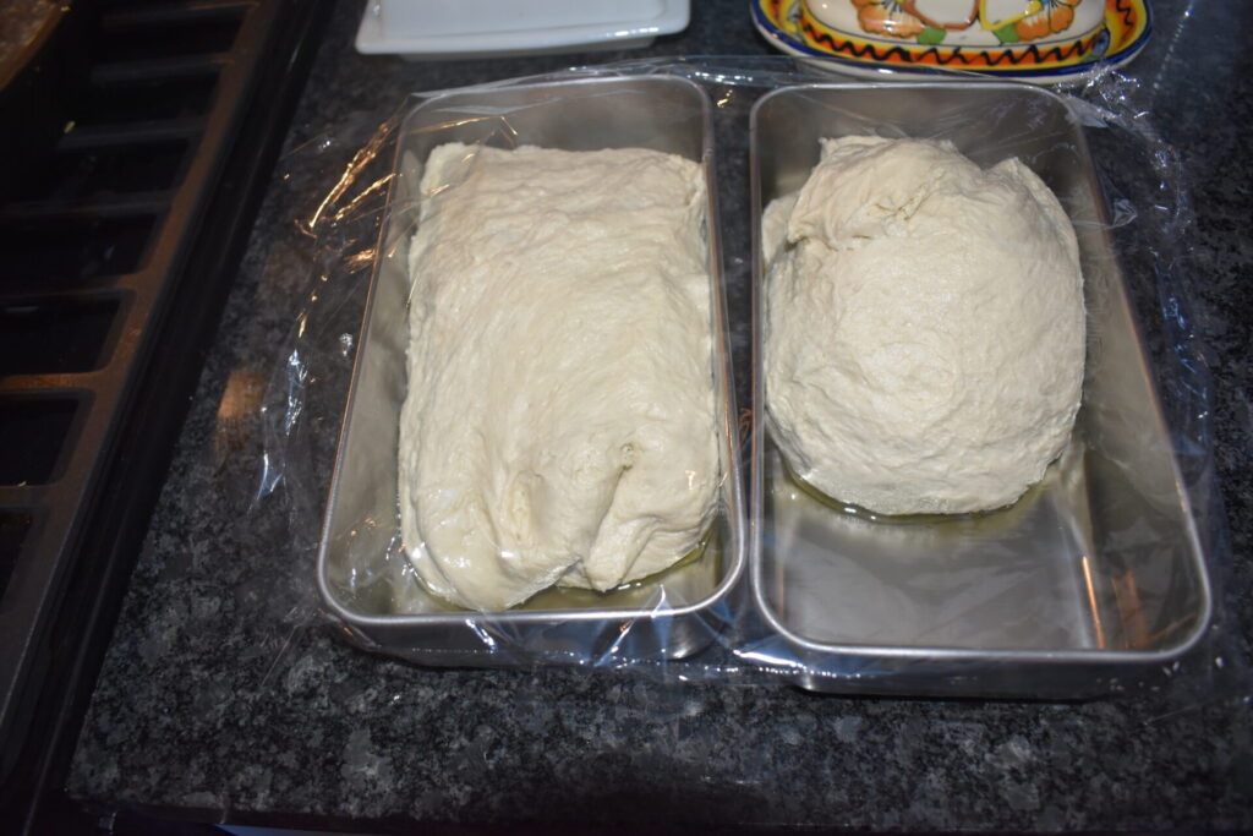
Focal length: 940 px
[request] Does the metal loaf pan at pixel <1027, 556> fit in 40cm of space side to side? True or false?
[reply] True
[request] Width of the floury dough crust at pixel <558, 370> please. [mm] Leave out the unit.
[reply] 108
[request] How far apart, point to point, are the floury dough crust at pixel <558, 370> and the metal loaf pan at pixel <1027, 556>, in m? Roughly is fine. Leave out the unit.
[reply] 0.18
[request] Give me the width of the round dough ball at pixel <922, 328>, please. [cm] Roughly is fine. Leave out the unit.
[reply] 11
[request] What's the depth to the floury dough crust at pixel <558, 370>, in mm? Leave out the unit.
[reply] 332
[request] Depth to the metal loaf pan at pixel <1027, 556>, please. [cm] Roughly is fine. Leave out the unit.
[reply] 34
